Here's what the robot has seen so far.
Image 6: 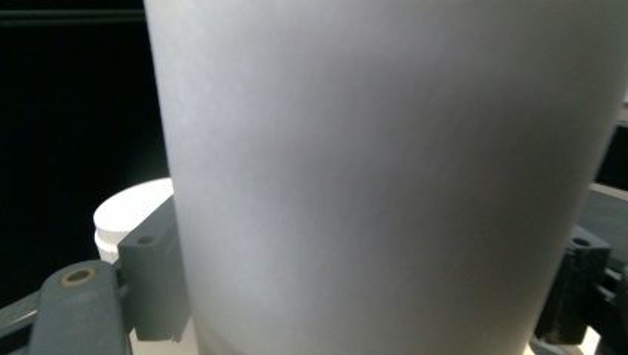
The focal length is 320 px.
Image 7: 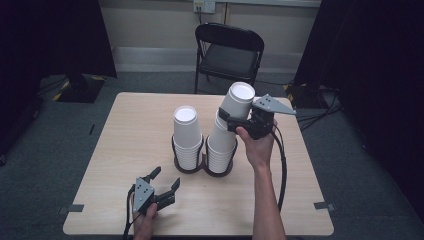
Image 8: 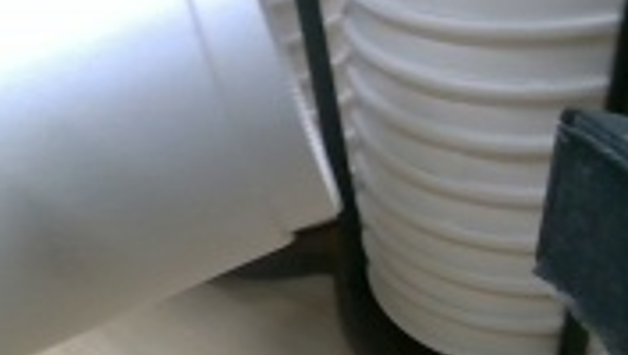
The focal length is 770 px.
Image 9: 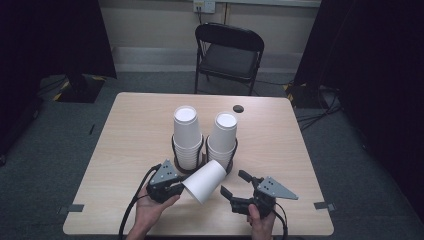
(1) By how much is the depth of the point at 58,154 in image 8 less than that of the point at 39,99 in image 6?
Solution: 79.3 cm.
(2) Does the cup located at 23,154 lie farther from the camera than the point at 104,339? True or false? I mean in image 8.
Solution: False.
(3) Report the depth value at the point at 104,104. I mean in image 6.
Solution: About 103.8 cm.
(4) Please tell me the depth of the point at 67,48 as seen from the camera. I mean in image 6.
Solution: About 94.5 cm.
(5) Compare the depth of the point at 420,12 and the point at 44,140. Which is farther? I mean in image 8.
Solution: The point at 420,12.
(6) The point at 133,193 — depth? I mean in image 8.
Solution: About 11.7 cm.
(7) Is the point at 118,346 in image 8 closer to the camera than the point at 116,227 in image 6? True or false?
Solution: False.
